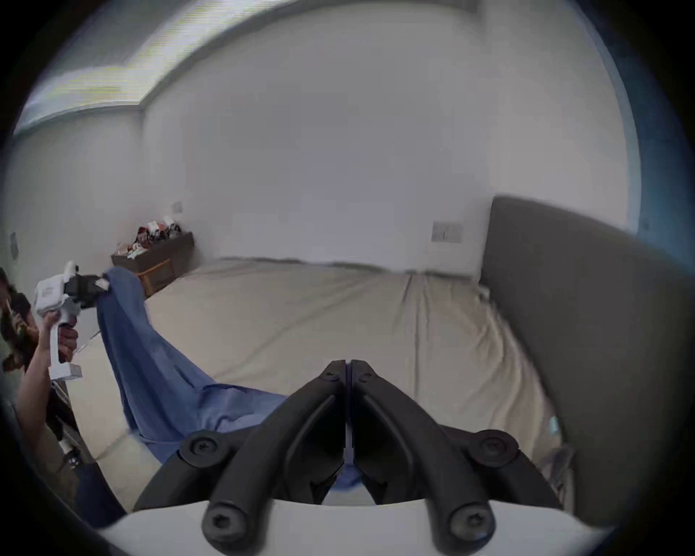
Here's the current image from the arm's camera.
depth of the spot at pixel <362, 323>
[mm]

Close to 800 mm.

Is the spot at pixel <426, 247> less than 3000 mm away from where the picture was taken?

Yes

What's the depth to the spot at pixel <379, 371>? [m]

Depth: 0.583 m.

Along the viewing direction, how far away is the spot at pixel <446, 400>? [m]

Close to 0.465 m.

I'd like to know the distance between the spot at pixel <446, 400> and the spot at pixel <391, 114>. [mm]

~1275 mm

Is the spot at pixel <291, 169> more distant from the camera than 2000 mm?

No

